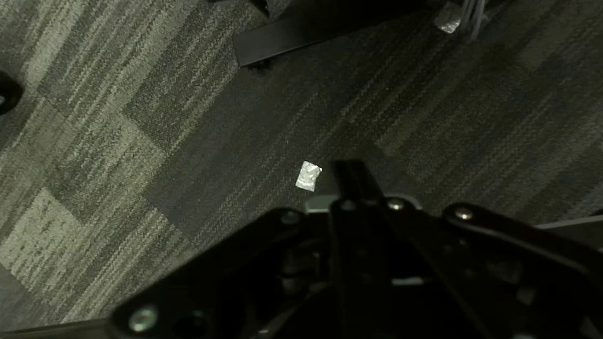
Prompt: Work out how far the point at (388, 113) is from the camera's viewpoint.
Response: The point at (388, 113) sits 89.3 cm from the camera.

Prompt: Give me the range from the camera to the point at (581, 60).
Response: The point at (581, 60) is at a depth of 79.7 cm.

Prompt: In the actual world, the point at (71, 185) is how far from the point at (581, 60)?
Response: The straight-line distance between the point at (71, 185) and the point at (581, 60) is 126.8 cm.

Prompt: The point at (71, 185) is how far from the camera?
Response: The point at (71, 185) sits 111.5 cm from the camera.

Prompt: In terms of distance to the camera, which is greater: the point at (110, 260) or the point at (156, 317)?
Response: Of the point at (110, 260) and the point at (156, 317), the one farther from the camera is the point at (110, 260).

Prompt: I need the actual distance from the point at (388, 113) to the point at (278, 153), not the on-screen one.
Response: Between the point at (388, 113) and the point at (278, 153), the distance is 27.3 cm.

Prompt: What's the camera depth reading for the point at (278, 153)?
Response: Measured from the camera, the point at (278, 153) is 96.3 cm away.

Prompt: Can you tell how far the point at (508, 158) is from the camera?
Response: From the look of it, the point at (508, 158) is 85.0 cm from the camera.

